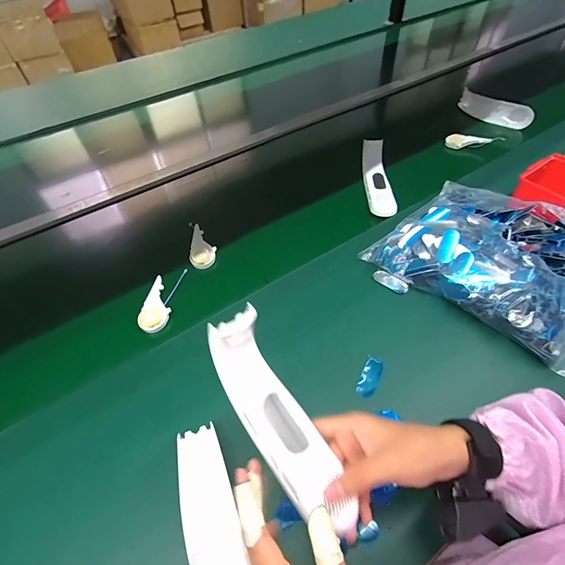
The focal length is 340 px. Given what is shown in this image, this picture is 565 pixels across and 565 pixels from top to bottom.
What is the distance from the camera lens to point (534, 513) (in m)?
0.32

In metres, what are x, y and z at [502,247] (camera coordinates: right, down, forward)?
(0.326, -0.052, 0.502)

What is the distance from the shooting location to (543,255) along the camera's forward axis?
537 mm

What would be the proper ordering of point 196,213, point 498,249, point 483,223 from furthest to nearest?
1. point 196,213
2. point 483,223
3. point 498,249

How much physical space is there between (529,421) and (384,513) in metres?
0.17

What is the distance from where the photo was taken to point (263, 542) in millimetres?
229

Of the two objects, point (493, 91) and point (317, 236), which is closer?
point (317, 236)

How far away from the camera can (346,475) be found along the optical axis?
0.911ft

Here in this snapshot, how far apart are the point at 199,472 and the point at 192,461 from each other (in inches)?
0.50

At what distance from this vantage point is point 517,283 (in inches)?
18.23

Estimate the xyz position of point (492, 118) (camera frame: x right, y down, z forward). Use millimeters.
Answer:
(529, -413, 853)

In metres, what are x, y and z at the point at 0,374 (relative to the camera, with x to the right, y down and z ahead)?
(-0.464, 0.152, 0.558)

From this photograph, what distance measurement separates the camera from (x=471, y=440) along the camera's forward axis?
11.84 inches

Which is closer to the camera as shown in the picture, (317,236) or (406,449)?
(406,449)

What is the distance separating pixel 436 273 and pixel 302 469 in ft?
1.16

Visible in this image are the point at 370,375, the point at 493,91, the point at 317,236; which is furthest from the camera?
the point at 493,91

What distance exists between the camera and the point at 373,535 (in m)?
0.34

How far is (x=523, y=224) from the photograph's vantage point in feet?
1.98

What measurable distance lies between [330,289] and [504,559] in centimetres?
37.9

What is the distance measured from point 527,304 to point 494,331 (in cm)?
6.0

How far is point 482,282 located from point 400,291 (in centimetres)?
11.4

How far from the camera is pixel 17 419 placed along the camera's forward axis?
0.54 meters
